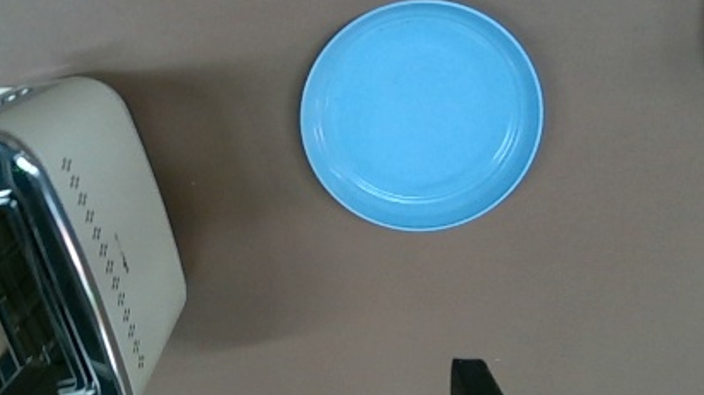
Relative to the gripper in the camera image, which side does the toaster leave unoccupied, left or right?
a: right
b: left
a
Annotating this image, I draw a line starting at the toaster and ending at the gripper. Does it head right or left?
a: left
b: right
b
